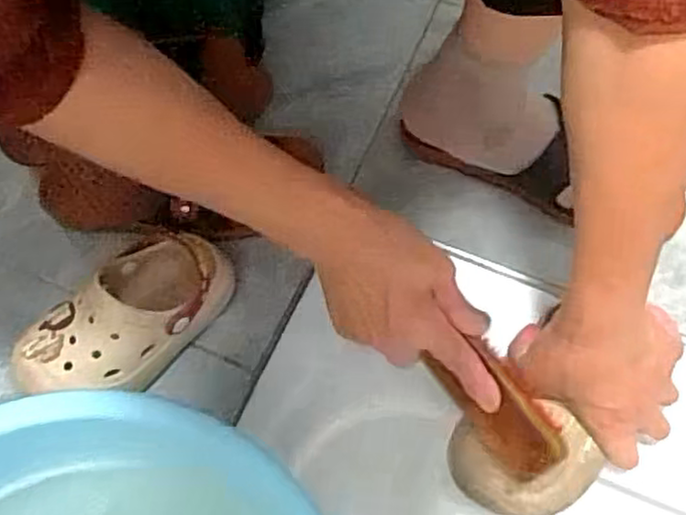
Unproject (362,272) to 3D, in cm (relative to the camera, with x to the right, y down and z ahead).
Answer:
(1.1, 0.8, 40.4)

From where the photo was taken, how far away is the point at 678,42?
279 millimetres

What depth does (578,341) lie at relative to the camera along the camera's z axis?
1.334 ft

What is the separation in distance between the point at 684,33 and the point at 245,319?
36.2cm

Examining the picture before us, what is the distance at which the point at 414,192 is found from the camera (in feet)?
1.91

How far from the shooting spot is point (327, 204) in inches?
15.80

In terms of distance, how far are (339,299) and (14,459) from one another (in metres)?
0.22

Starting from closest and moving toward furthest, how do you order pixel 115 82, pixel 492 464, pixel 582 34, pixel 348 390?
pixel 582 34 < pixel 115 82 < pixel 492 464 < pixel 348 390

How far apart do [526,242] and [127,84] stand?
34.8 centimetres

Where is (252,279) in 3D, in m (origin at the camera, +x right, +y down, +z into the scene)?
(-0.070, 0.017, 0.542)

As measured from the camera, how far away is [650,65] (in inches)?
11.36

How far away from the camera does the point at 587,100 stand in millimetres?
320

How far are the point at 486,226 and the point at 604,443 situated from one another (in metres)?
0.18

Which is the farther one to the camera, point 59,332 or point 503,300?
point 503,300

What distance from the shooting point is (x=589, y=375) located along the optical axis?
16.63 inches

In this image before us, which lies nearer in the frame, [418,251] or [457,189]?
[418,251]

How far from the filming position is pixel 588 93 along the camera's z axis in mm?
316

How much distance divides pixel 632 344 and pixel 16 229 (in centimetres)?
49.6

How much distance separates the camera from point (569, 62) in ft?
1.06

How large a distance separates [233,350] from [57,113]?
0.25 meters

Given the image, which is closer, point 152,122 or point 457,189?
point 152,122

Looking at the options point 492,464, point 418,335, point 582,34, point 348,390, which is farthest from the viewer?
point 348,390

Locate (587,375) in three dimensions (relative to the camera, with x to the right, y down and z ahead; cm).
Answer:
(14.5, 6.9, 42.3)
